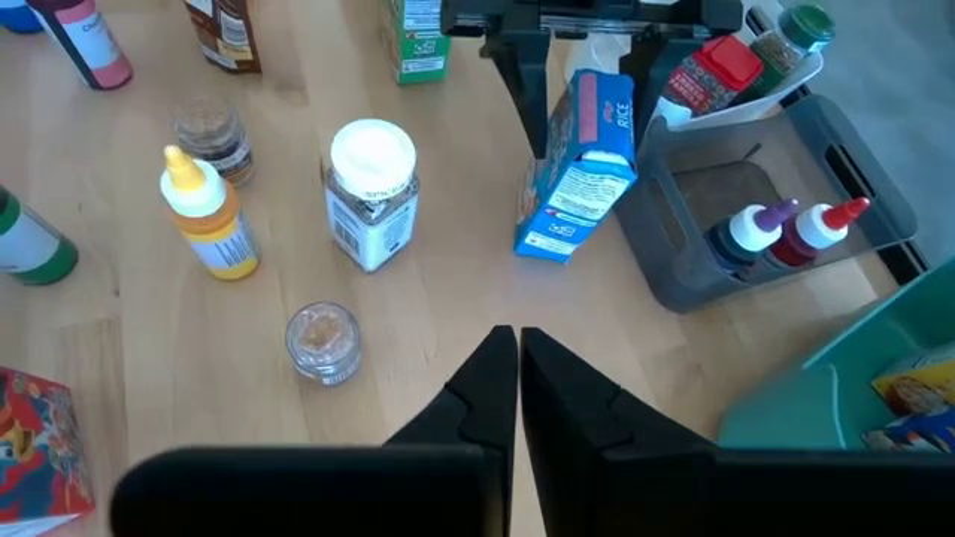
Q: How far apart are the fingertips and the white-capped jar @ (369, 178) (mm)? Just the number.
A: 168
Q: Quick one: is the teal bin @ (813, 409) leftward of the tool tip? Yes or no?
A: No.
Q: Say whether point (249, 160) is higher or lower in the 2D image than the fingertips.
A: Higher.
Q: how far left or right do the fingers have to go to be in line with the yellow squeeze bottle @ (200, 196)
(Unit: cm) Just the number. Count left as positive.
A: 14.8
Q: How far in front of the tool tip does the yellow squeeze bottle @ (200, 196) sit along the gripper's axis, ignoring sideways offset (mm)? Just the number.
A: 142
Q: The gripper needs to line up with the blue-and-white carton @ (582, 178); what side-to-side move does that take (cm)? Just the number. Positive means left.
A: -5.1
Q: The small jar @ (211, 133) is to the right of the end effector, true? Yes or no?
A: No.
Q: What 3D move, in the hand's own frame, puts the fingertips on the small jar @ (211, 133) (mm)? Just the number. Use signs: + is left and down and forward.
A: 175, -27, 212
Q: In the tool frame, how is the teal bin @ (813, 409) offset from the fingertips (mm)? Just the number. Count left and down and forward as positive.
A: -168, 105, 115
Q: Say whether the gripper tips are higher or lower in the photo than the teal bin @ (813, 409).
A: Higher.
